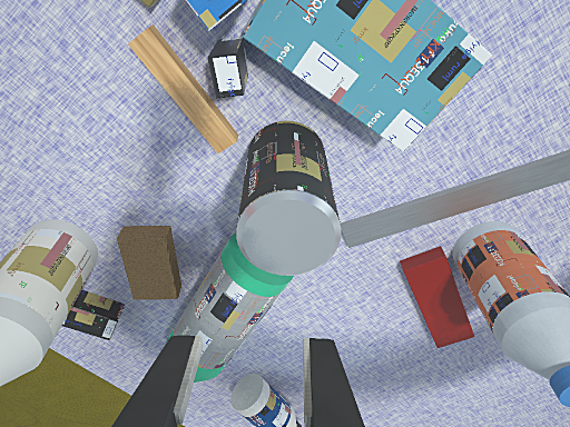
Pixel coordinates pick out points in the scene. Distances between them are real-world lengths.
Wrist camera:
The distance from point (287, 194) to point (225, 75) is 3.5 inches.
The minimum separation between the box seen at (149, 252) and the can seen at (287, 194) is 3.9 inches.
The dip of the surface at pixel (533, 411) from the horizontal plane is 0°.
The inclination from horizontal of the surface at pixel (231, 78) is 0°.
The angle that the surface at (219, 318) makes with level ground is 19°.
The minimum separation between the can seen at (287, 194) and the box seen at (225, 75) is 1.7 inches.
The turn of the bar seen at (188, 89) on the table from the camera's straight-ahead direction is 33°.
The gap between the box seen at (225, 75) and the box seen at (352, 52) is 0.4 inches.
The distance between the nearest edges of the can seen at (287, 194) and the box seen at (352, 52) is 1.5 inches.
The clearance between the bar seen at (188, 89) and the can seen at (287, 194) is 0.4 inches.
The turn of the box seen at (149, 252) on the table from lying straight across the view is 90°.
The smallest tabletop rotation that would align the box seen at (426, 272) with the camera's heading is 25°.
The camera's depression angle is 57°.
